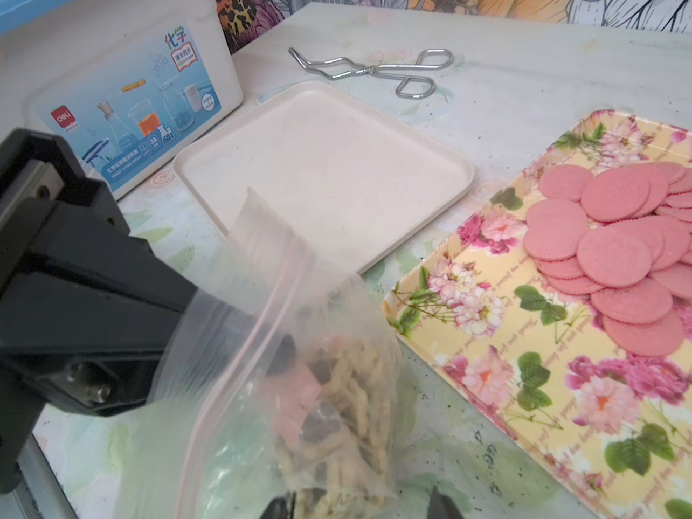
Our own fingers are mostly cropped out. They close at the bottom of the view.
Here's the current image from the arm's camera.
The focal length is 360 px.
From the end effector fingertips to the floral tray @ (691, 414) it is 21 cm.
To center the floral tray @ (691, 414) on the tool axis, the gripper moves 18 cm to the right and 5 cm down.
